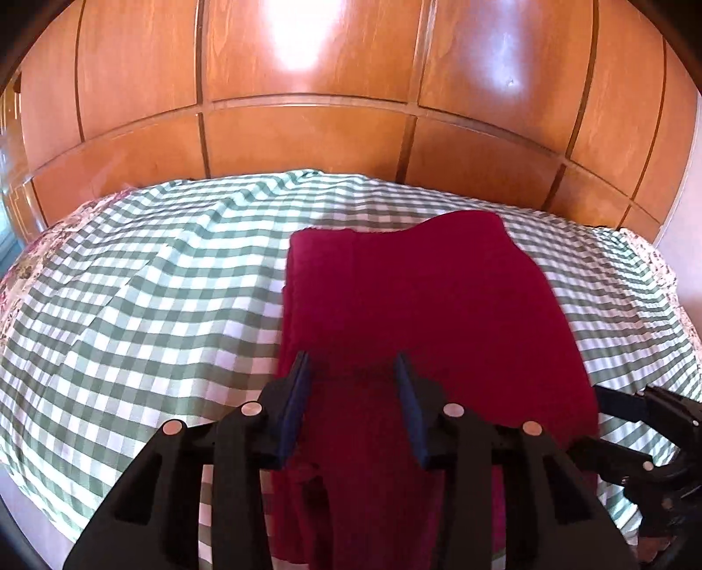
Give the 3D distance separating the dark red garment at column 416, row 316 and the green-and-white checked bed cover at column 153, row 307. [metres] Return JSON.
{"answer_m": 0.243}
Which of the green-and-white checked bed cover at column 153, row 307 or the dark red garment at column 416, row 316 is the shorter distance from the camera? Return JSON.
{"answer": "dark red garment"}
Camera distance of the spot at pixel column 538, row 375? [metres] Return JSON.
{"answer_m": 0.122}
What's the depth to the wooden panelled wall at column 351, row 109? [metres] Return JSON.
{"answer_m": 0.398}
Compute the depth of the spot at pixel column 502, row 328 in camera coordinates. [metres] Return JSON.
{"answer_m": 0.143}
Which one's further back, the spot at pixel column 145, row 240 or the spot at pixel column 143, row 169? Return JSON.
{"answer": "spot at pixel column 143, row 169"}
